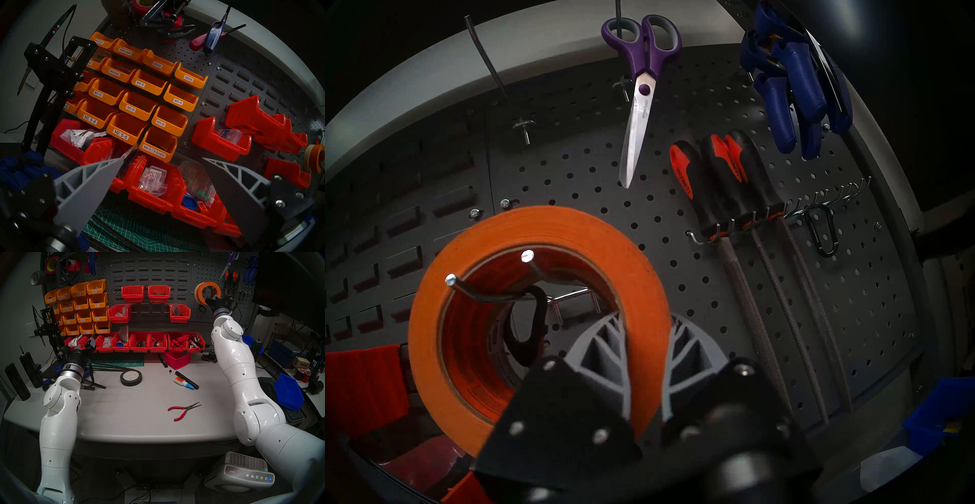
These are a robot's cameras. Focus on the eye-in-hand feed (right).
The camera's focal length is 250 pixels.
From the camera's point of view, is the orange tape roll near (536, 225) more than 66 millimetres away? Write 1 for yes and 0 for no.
1
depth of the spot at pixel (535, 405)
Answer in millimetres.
About 62 millimetres from the camera.
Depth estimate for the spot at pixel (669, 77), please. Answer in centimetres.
I'd say 30.5 centimetres.
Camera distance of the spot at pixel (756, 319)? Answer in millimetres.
I'd say 217 millimetres.
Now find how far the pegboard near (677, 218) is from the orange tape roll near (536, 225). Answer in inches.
Best guess: 6.8 inches.
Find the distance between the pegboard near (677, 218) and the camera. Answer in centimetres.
It's roughly 25.8 centimetres from the lens.
